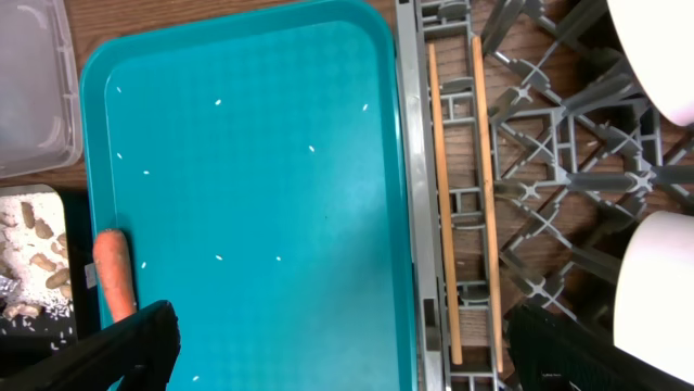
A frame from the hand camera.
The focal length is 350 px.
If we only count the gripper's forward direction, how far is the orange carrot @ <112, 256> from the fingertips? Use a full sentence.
The approach depth from the fingertips to the orange carrot @ <112, 256> is about 197 millimeters.
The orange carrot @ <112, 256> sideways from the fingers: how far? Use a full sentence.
The side offset from the fingertips to the orange carrot @ <112, 256> works out to 216 millimeters left.
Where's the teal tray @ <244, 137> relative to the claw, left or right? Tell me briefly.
The teal tray @ <244, 137> is positioned to the gripper's left.
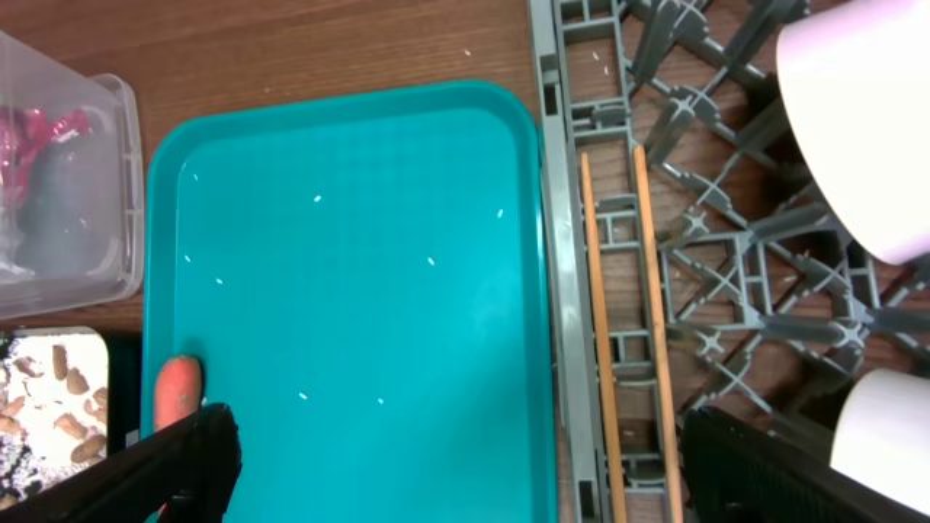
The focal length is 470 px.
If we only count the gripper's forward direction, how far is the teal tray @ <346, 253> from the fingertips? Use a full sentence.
The approach depth from the fingertips to the teal tray @ <346, 253> is about 234 millimeters.
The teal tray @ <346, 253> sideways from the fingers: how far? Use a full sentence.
The side offset from the fingertips to the teal tray @ <346, 253> works out to 83 millimeters left.
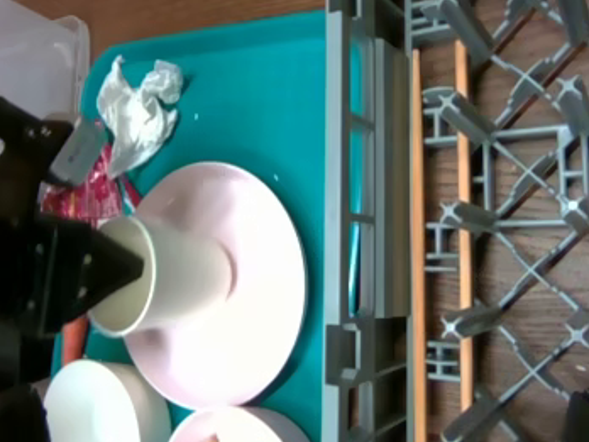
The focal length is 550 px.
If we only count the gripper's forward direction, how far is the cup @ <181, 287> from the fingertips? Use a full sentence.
The approach depth from the fingertips to the cup @ <181, 287> is about 248 millimeters.
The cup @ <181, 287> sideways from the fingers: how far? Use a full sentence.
The side offset from the fingertips to the cup @ <181, 287> works out to 87 millimeters left.
